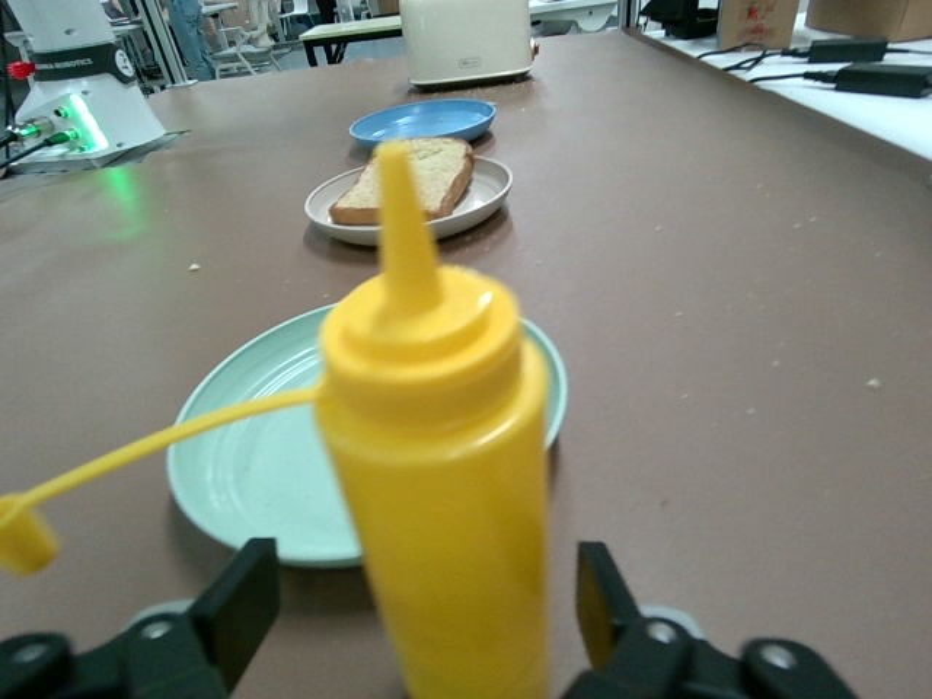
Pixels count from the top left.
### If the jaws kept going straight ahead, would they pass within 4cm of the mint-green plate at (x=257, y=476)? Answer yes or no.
no

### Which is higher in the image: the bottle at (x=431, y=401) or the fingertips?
the bottle at (x=431, y=401)

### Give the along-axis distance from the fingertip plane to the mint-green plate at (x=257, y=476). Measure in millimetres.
111mm

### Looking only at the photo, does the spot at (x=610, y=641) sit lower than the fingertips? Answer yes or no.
yes

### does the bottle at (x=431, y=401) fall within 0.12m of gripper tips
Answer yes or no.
yes

